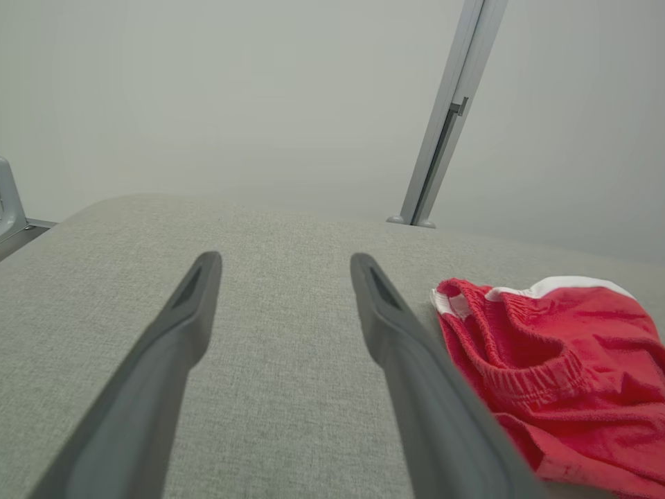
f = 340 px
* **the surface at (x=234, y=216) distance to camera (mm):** 423
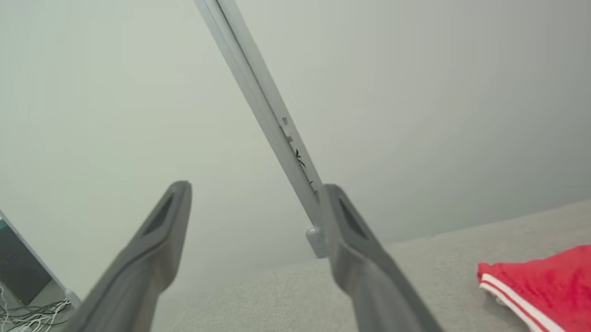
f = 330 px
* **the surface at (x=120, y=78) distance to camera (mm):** 704
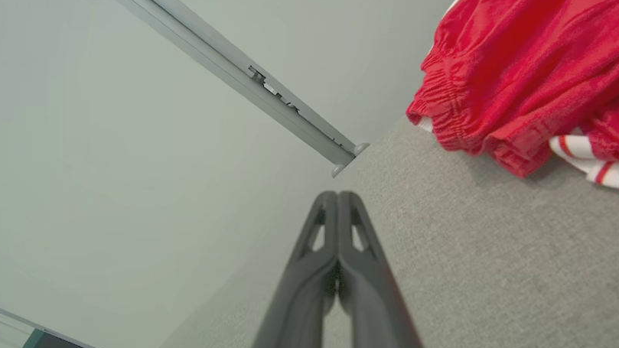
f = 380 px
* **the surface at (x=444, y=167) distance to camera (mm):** 284
